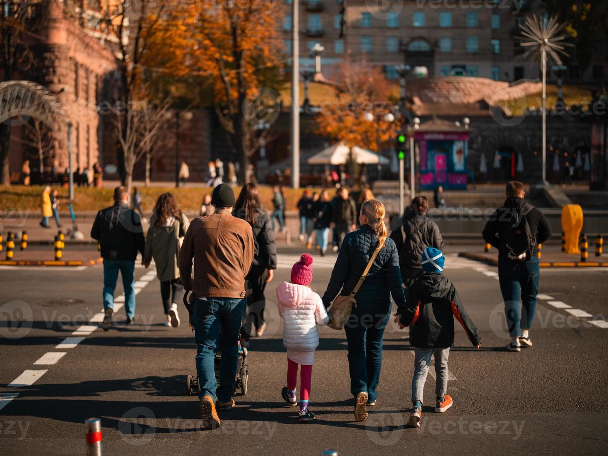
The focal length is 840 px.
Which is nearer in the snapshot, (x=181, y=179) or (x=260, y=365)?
(x=260, y=365)

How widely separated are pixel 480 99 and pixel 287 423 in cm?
6589

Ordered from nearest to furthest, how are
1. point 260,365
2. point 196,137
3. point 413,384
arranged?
point 413,384
point 260,365
point 196,137

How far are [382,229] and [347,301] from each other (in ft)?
2.45

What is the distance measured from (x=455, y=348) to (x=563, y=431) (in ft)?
11.8

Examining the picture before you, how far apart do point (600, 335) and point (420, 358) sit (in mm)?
4799

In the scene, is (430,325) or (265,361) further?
(265,361)

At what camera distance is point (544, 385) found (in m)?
8.53

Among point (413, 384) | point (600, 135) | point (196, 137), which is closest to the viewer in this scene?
point (413, 384)

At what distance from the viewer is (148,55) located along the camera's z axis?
138 ft

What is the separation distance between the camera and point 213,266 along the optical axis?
733 centimetres

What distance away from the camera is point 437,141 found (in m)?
41.9

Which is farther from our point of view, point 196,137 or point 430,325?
point 196,137

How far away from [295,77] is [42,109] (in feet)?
46.9

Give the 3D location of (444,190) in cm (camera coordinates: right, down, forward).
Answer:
(694, -188, 4163)

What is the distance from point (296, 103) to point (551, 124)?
3719 cm

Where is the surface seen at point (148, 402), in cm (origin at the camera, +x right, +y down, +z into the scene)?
(-147, 165, 790)

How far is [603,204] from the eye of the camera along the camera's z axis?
38.1 metres

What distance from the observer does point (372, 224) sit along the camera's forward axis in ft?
25.1

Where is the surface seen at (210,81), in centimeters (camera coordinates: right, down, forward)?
(-632, -997, 5680)

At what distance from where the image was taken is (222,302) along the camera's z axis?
7.36 metres

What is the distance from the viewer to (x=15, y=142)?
48.2 m

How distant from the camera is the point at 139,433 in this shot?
6.89 metres
